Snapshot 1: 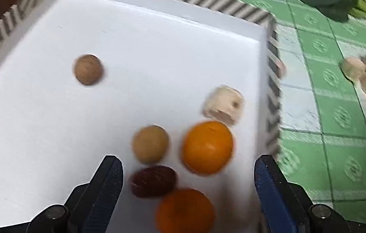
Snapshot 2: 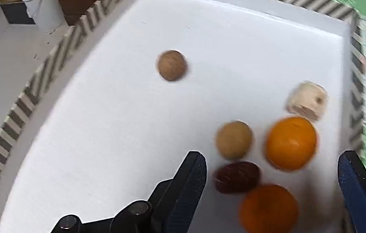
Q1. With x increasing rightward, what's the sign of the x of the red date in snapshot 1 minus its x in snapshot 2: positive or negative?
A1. negative

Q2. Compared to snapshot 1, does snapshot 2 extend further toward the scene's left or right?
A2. left

